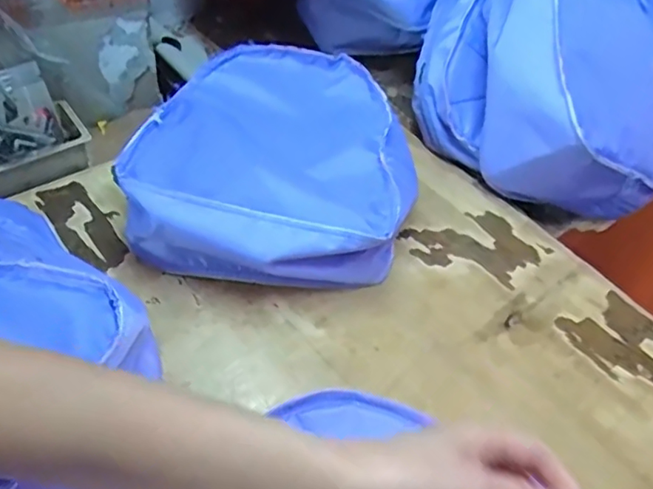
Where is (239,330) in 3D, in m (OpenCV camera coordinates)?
(-0.085, 0.085, 0.573)

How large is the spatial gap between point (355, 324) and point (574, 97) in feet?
1.099

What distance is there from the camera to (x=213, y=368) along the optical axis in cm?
53.4

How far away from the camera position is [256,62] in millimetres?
780

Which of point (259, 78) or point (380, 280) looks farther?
point (259, 78)

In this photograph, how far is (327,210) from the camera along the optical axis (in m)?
0.586

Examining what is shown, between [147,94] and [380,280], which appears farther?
[147,94]

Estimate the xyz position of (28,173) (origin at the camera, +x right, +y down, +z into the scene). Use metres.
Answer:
(-0.362, -0.087, 0.696)

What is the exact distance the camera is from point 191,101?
0.717 meters

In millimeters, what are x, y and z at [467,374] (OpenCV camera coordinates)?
(134, 124, 564)

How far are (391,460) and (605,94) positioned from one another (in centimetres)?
55.5

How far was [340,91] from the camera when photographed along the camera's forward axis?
762 millimetres

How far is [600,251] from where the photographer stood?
50.28 inches

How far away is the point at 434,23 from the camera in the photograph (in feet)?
2.699

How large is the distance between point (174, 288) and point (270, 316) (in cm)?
10.7

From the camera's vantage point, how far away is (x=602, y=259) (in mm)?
1284

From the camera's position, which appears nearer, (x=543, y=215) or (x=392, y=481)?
(x=392, y=481)

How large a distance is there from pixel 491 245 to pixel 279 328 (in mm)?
276

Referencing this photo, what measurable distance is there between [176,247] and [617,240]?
3.363ft

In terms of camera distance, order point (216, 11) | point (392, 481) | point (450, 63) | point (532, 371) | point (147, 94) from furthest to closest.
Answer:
point (216, 11) → point (147, 94) → point (450, 63) → point (532, 371) → point (392, 481)

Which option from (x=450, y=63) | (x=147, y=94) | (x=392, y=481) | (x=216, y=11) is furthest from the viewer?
(x=216, y=11)

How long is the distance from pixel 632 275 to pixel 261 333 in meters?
1.017

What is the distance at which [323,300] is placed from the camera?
606mm
